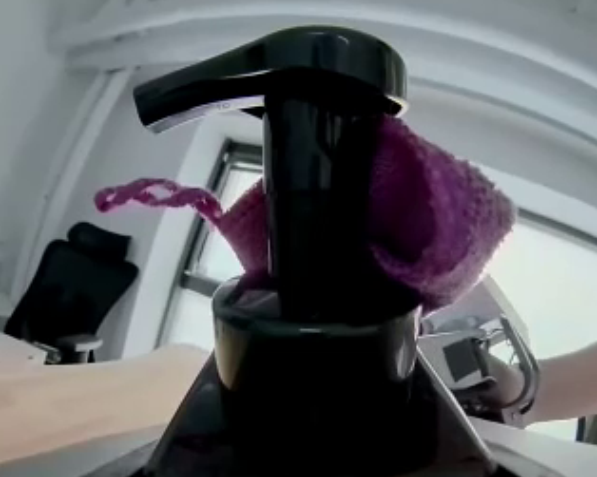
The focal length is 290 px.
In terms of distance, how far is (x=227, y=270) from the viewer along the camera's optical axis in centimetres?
164.0

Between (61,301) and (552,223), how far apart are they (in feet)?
8.35

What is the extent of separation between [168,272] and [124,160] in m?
0.72

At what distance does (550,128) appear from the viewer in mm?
1011

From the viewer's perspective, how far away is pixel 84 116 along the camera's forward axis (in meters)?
1.48

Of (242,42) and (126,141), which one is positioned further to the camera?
(126,141)

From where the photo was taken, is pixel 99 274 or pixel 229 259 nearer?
pixel 99 274

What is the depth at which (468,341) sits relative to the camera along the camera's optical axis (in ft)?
0.48

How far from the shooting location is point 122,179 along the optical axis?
5.021ft

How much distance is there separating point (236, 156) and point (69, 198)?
101.9cm

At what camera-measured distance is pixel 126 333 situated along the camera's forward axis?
1.29 metres

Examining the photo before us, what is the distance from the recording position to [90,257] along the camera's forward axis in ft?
4.18

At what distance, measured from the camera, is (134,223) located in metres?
1.44

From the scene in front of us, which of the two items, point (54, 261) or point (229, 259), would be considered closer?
point (54, 261)

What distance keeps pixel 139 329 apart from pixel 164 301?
21.8 centimetres

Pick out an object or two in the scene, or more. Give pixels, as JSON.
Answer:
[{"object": "cloth", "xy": [436, 219]}, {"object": "black soap dispenser", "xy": [308, 360]}]

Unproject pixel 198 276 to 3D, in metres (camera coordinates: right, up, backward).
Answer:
(-0.575, -0.211, -1.604)

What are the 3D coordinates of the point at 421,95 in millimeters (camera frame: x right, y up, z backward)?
(554, 672, -1224)
